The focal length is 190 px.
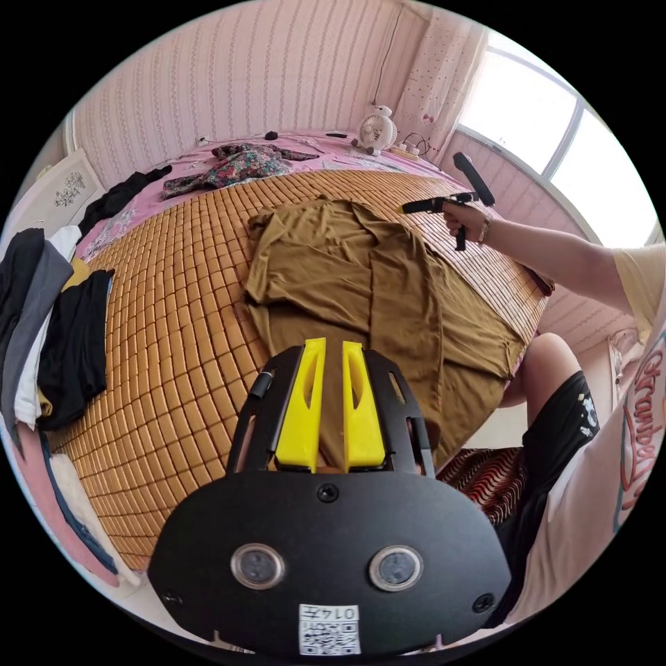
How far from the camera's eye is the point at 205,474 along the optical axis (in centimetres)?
16.7

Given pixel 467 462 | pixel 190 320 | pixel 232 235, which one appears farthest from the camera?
pixel 467 462

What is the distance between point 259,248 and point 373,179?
557mm

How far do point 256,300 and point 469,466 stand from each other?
0.621 metres

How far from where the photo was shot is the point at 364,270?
323 millimetres

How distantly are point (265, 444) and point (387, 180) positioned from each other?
2.711ft

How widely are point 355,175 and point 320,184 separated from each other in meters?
0.186

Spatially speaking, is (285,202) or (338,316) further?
(285,202)

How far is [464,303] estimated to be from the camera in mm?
337

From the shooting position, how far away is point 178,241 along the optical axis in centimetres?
30.7

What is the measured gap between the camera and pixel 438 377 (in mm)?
253

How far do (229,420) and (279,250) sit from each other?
0.928ft

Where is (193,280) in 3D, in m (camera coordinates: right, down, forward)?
(-0.240, -0.100, 0.270)

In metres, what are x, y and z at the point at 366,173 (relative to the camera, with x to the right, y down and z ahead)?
(0.119, -0.613, 0.561)

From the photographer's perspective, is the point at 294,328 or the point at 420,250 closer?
the point at 294,328

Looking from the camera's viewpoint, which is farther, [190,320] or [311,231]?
[311,231]

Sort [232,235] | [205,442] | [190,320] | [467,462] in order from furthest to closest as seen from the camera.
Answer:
[467,462], [232,235], [190,320], [205,442]

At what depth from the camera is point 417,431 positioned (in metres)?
0.069

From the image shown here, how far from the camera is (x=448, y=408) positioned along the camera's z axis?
242 millimetres

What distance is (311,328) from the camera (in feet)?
0.860

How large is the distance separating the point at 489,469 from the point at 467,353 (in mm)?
322

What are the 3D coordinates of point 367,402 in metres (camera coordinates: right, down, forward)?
(0.014, 0.027, 0.081)

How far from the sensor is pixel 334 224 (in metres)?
0.379
